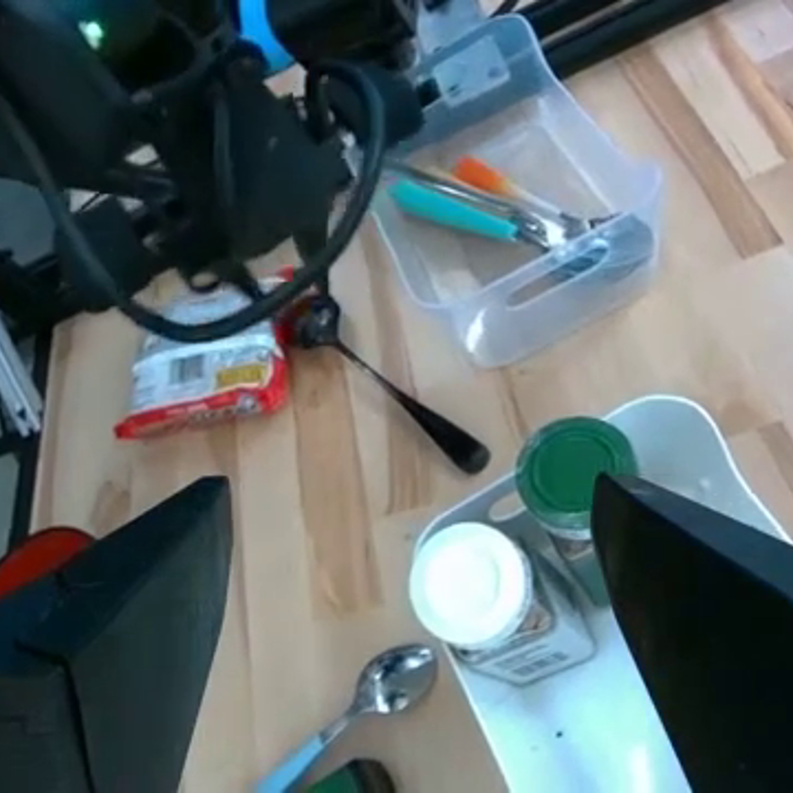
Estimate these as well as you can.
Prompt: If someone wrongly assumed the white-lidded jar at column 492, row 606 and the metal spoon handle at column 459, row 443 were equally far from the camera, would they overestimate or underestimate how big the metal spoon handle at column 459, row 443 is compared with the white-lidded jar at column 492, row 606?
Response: underestimate

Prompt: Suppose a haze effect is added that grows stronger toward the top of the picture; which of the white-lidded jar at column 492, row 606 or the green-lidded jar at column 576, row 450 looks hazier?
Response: the green-lidded jar

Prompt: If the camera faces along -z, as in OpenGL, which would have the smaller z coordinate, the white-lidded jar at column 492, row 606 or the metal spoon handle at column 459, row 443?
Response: the metal spoon handle

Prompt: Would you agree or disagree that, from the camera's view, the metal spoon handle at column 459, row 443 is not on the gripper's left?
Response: agree

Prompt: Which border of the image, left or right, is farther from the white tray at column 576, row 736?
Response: left

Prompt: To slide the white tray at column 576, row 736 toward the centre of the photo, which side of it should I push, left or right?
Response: right

